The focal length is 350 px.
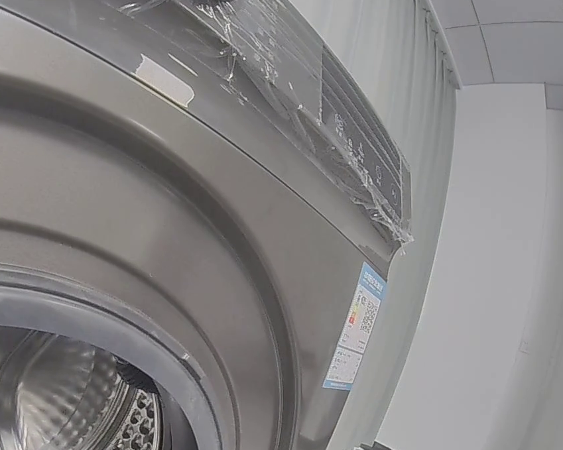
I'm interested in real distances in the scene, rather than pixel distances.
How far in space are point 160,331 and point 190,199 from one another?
6.7 centimetres

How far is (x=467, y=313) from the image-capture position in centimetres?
216.4

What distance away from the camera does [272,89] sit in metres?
0.188

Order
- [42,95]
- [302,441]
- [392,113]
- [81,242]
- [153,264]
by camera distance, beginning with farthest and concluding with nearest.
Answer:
[392,113] > [302,441] > [153,264] > [81,242] > [42,95]

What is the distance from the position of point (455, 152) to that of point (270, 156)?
2.772m

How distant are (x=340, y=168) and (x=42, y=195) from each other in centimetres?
18.9

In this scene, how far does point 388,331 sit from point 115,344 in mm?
1953

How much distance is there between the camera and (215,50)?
16.0 cm

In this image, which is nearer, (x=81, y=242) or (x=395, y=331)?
(x=81, y=242)

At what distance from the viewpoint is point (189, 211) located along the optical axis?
0.550 ft

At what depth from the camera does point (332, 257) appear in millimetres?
259

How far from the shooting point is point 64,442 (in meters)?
0.364

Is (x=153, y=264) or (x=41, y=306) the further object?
(x=153, y=264)

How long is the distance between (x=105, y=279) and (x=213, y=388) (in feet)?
0.329

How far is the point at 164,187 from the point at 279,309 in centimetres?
10.9

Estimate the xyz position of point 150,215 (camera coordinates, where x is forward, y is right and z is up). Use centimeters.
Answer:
(15.3, -5.9, 0.6)

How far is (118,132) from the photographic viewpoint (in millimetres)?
133

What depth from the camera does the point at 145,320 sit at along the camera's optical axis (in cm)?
14.9

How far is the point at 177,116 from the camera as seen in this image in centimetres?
15.0

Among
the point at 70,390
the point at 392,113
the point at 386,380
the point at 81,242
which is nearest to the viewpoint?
the point at 81,242

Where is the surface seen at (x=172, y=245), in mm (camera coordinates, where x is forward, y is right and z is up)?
(163, -52, -9)

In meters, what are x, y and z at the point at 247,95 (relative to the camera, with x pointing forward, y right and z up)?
(0.181, -0.015, 0.068)
